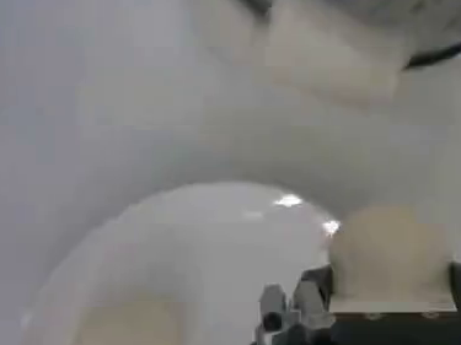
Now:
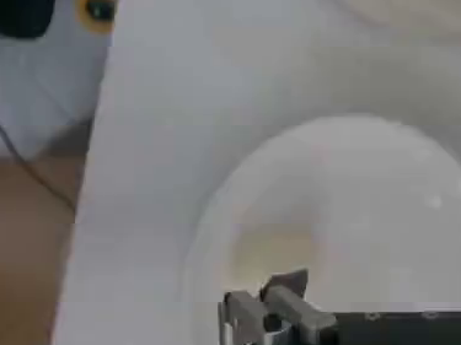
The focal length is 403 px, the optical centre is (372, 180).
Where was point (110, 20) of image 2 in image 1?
hidden
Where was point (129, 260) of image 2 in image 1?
out of view
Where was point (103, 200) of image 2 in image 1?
out of view
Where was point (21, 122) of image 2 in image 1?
out of view
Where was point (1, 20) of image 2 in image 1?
out of view
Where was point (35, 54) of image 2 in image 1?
out of view
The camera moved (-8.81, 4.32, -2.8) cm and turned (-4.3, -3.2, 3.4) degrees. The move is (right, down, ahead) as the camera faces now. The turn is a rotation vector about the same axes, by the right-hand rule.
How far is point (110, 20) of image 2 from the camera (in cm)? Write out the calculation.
In image 1: hidden, so can't triangulate
Depth ~ 73.3 cm
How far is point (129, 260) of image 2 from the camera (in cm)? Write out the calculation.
In image 1: out of view, so can't triangulate
Depth ~ 33.4 cm
